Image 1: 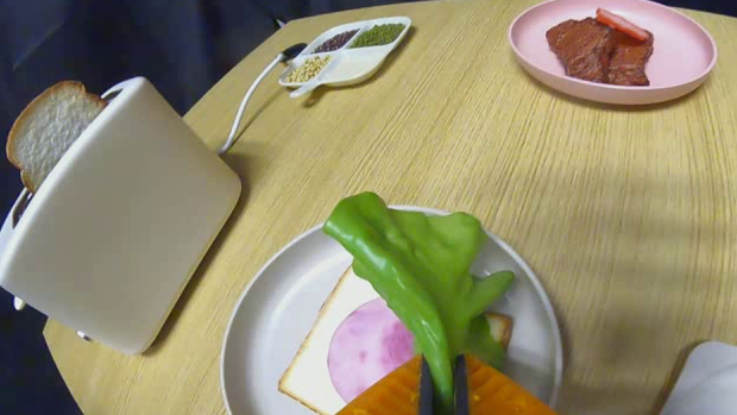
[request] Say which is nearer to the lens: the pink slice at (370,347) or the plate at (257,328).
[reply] the pink slice
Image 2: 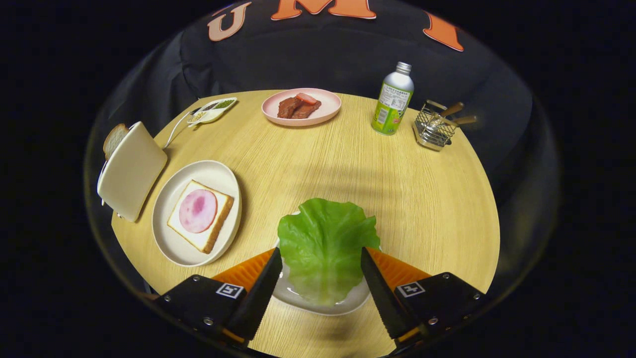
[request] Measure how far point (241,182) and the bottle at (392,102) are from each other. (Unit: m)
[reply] 0.324 m
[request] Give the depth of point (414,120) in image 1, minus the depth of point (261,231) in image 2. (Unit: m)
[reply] 0.127 m
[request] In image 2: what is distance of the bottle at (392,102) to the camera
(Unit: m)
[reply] 0.245 m
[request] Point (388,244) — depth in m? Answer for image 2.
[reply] 0.206 m
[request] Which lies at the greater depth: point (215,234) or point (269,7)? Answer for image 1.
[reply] point (269,7)
